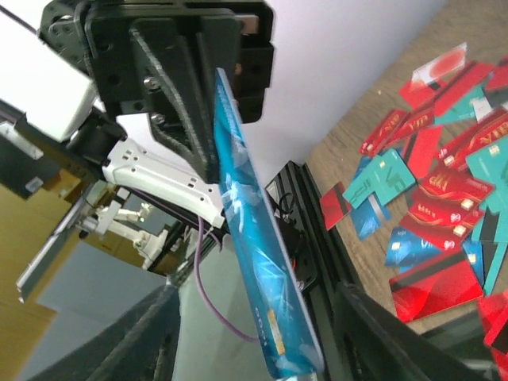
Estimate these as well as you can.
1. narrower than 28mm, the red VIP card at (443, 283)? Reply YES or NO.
NO.
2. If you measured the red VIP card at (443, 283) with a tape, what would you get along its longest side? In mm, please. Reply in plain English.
Physically, the red VIP card at (443, 283) is about 83mm in length.
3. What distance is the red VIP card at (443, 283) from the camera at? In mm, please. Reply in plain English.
Looking through the camera, the red VIP card at (443, 283) is about 296mm away.
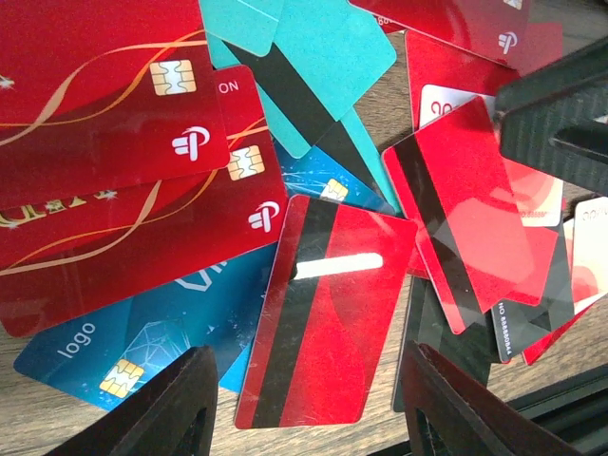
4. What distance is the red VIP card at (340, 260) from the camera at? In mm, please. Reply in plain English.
Looking through the camera, the red VIP card at (340, 260) is about 134mm away.
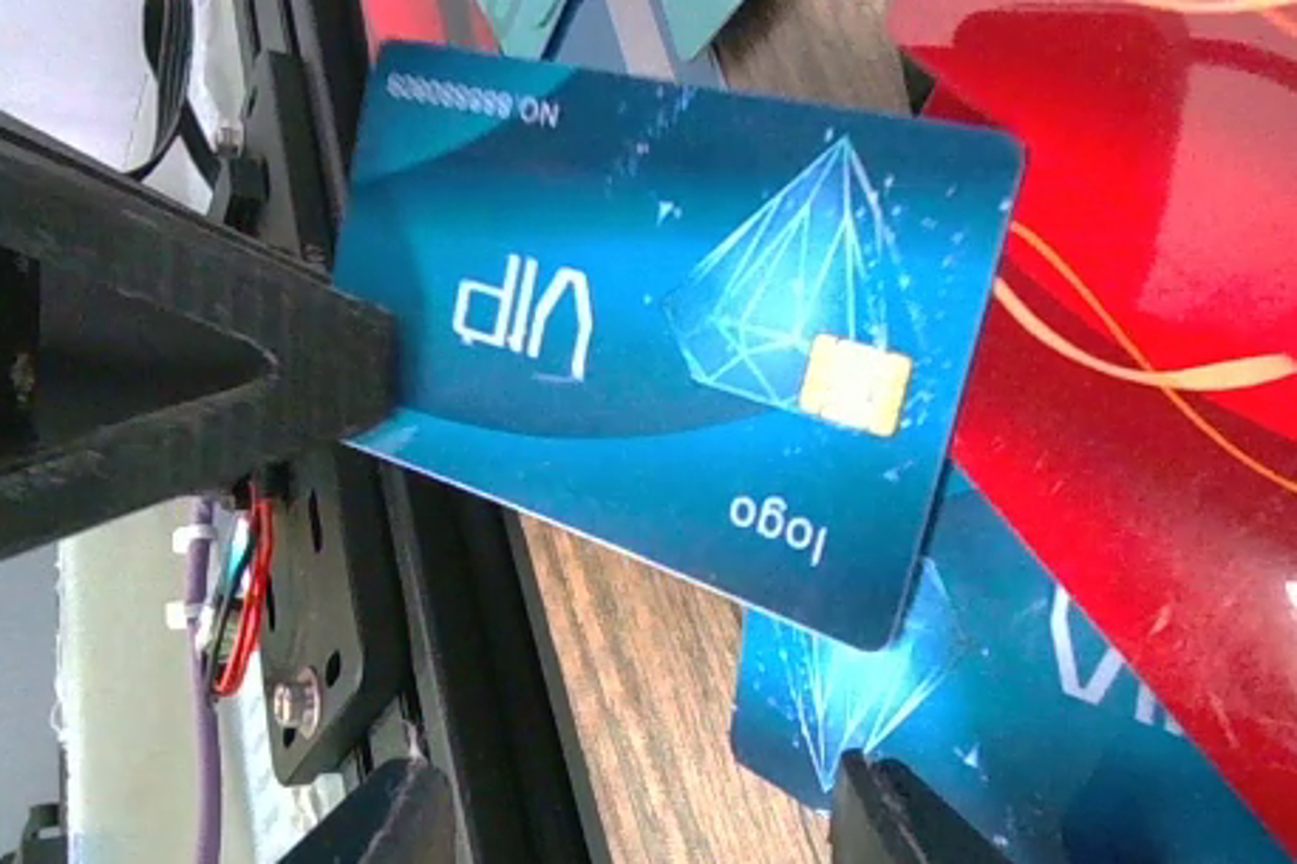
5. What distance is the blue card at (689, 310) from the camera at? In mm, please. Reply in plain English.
Looking through the camera, the blue card at (689, 310) is about 124mm away.
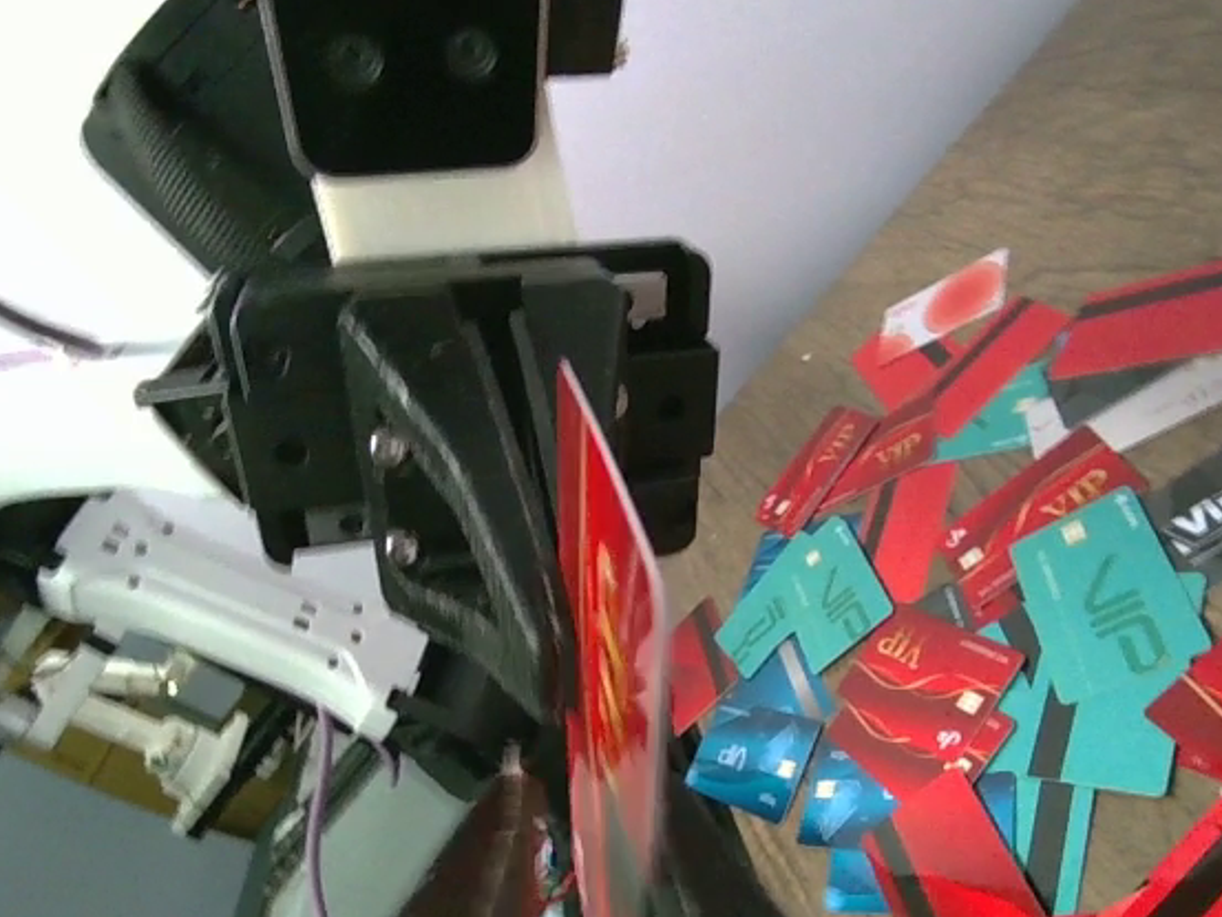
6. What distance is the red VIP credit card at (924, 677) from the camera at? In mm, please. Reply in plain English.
Looking through the camera, the red VIP credit card at (924, 677) is about 386mm away.
